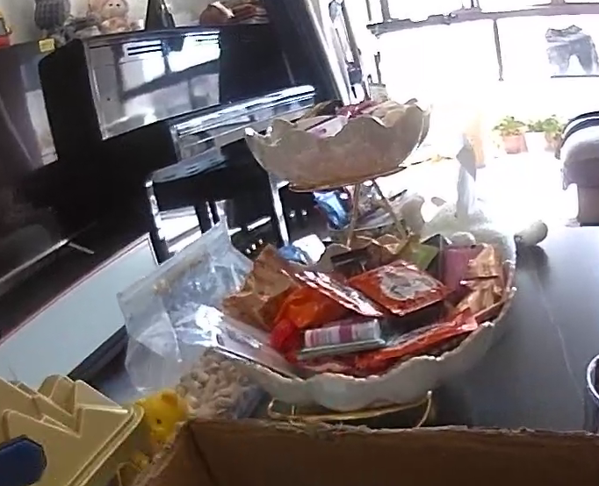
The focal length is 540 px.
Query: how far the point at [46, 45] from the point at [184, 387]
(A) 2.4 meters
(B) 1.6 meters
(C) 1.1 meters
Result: B
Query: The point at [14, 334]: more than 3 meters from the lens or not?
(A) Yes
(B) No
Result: B
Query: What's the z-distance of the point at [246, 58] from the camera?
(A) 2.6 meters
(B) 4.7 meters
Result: A
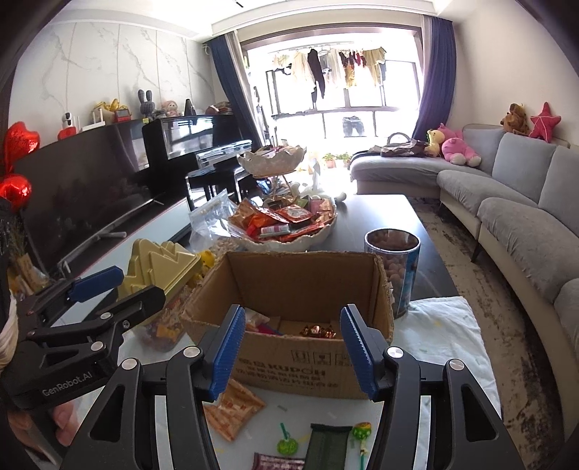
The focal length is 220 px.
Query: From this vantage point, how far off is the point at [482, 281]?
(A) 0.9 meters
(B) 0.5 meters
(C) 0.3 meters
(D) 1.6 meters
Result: A
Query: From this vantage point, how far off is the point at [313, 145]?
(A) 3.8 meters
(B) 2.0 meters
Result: A
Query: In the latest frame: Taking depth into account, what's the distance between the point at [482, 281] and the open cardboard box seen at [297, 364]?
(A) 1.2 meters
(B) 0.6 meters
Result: A
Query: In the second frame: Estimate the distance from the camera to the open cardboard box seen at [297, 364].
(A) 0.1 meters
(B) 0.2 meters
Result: B
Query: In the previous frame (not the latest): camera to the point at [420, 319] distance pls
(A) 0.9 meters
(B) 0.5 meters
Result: B
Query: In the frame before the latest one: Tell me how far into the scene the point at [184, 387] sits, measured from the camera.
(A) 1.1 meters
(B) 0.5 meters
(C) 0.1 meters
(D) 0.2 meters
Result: B
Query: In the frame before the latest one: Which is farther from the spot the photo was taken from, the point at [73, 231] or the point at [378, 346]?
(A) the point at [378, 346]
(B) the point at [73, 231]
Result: B
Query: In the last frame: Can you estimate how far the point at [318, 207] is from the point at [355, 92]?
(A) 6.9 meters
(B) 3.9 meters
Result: B
